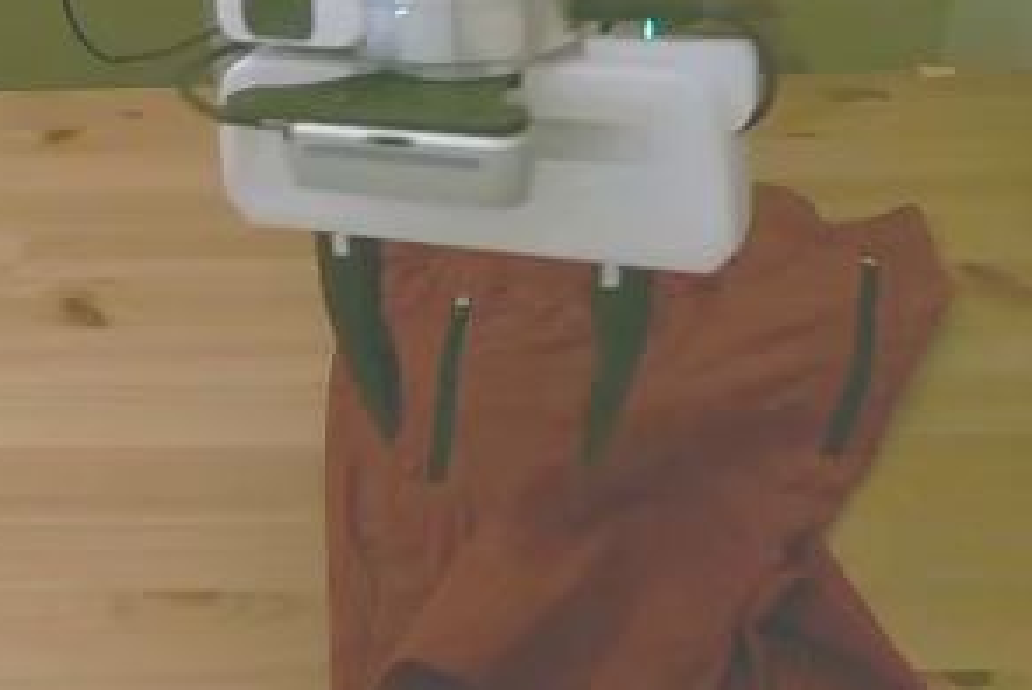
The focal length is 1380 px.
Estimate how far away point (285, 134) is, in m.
0.529
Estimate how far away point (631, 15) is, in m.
0.467
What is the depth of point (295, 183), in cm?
53.5
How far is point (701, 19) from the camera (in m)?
0.458
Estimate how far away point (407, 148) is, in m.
0.508
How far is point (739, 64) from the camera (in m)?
0.460
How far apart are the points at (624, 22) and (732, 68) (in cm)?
3.9
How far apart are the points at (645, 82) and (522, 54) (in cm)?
4.2
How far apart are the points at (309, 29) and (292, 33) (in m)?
0.008
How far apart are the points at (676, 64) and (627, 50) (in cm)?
1.9
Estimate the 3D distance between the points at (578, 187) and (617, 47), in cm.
5.1
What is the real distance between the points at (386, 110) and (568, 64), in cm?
7.4
